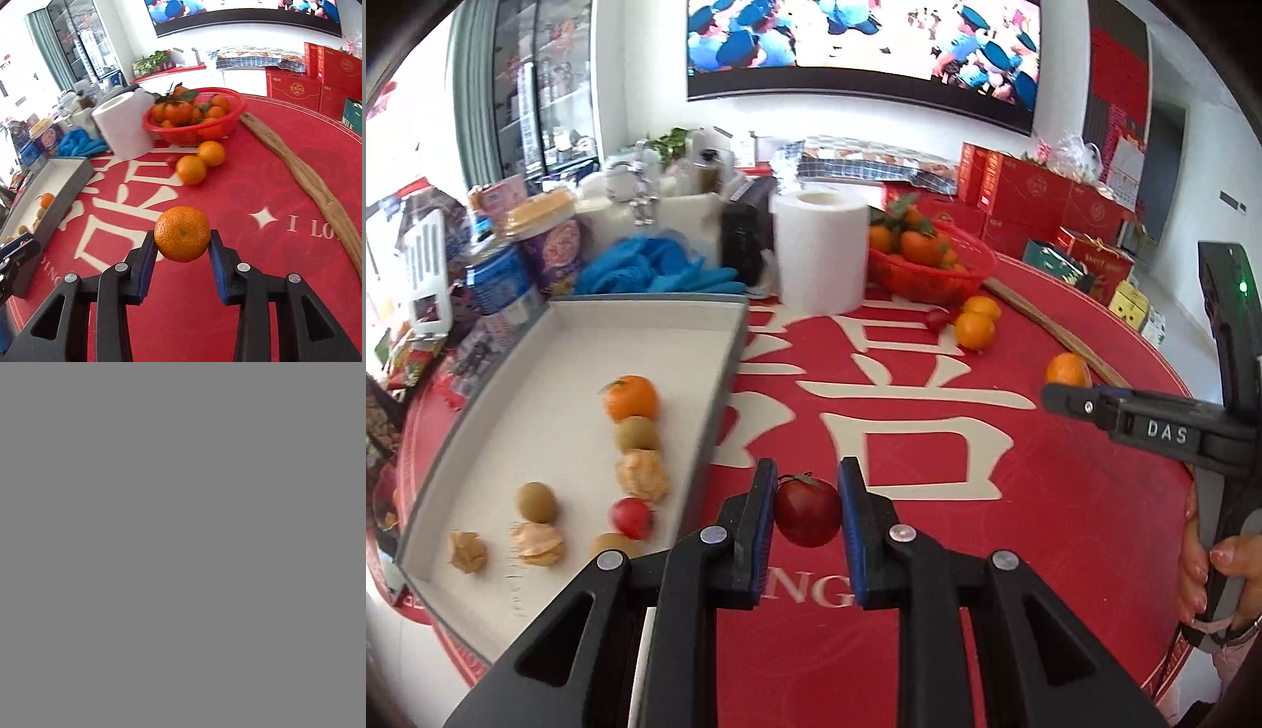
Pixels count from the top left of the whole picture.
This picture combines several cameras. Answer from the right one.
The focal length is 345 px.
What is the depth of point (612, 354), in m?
0.256
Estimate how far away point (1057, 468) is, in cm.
19.0
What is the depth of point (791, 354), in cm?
26.6
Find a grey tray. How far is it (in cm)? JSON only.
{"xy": [725, 386], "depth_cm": 21.4}
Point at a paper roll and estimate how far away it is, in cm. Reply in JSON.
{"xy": [820, 252], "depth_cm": 26.2}
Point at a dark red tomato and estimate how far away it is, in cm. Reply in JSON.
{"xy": [808, 511], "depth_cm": 10.5}
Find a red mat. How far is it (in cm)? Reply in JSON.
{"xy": [1066, 505], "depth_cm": 17.0}
